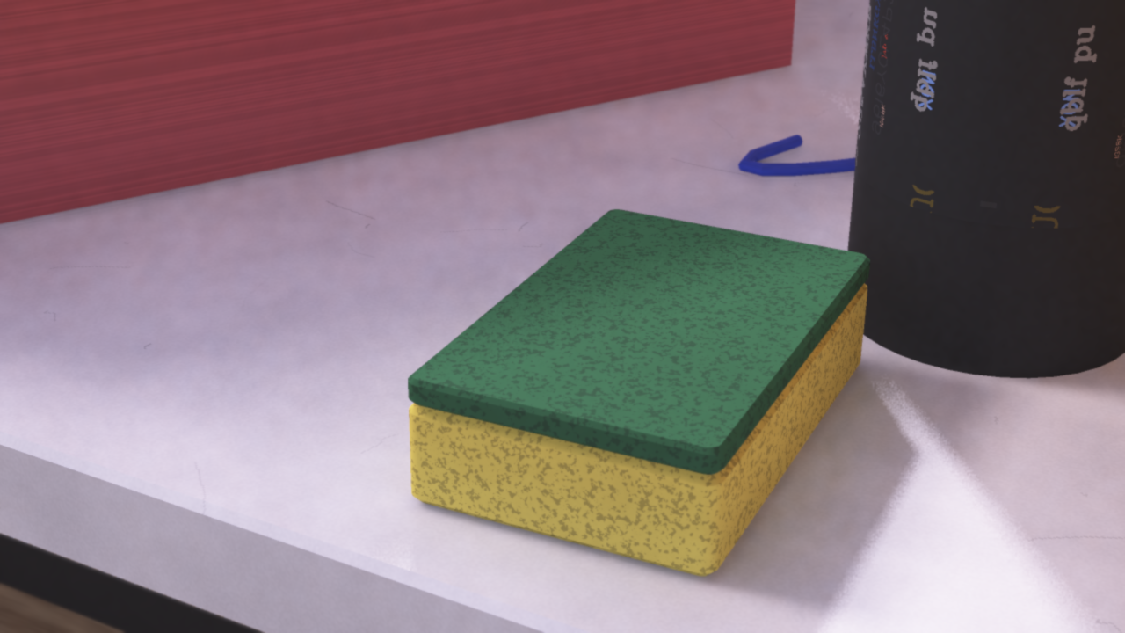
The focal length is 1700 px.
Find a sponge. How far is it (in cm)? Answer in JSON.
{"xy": [641, 388], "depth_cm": 34.8}
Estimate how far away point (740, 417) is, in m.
0.337
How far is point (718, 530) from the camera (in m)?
0.334
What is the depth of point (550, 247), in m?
0.491
